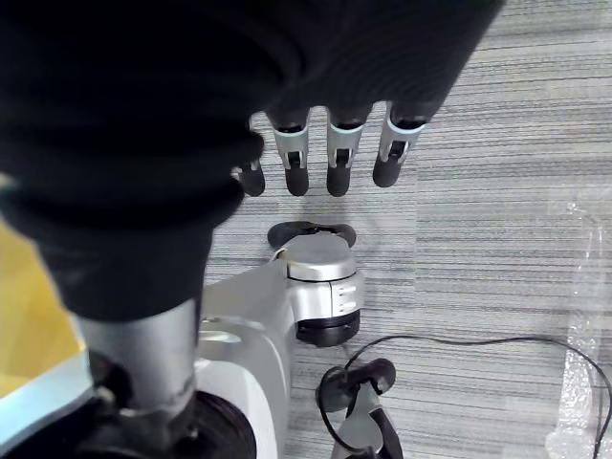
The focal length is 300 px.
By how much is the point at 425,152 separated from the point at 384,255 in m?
0.214

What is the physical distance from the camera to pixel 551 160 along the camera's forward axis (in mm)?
535

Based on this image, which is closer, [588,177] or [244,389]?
[244,389]

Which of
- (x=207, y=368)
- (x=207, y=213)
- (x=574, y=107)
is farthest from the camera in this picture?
(x=574, y=107)

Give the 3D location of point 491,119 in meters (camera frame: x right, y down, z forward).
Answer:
(0.368, -0.233, 0.549)

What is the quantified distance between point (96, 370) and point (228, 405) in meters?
0.090

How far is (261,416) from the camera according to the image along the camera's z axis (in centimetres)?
16.9

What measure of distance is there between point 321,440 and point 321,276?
566mm

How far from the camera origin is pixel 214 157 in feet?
0.201

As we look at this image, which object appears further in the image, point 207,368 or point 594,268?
point 594,268

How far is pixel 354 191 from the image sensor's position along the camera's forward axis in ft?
2.024

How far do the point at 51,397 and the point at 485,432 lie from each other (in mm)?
776

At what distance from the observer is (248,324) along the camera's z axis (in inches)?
8.05

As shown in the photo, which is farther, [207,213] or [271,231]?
[271,231]

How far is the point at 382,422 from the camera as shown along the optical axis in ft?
1.471

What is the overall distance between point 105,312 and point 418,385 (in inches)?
27.80

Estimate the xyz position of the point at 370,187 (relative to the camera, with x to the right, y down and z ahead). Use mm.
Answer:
(162, -118, 609)

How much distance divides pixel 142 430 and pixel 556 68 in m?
0.759

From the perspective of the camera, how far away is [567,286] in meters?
0.552

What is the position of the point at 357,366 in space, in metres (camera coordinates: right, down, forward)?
(0.144, 0.262, 0.655)

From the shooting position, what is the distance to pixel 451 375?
617 mm

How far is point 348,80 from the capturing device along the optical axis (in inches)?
3.22

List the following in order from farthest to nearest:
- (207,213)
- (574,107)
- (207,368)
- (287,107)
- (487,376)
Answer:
(487,376) → (574,107) → (207,368) → (287,107) → (207,213)
